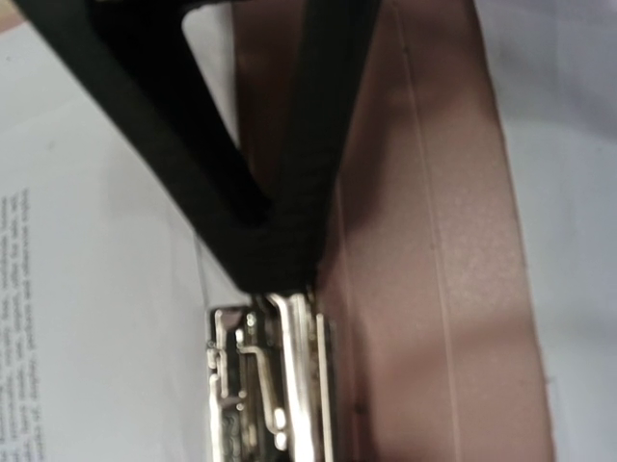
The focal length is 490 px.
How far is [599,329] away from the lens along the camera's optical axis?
0.327ft

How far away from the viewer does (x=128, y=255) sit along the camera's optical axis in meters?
0.130

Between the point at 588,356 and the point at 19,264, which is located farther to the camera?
the point at 19,264

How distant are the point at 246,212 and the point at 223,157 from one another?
1.3 cm

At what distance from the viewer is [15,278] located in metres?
0.129

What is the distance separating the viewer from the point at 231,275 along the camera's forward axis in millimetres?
112

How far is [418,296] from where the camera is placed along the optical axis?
117mm

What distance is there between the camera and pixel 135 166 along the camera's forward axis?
13.0cm

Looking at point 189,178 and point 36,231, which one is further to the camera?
point 36,231

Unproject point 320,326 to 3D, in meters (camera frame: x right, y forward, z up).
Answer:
(0.004, 0.118, -0.023)

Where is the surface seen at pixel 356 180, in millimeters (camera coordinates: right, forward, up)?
(13, 123, 13)

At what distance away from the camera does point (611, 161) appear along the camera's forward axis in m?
0.108

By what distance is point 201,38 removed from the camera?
14.0cm

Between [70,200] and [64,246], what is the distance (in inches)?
0.53

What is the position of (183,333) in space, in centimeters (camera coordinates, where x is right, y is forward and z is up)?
(-3.1, 12.5, -2.7)

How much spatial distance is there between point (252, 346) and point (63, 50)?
3.06 inches

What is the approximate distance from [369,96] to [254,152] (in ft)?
0.110

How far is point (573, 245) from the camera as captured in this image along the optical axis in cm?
10.8

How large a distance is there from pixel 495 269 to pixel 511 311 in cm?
1.1

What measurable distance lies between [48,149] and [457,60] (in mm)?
123
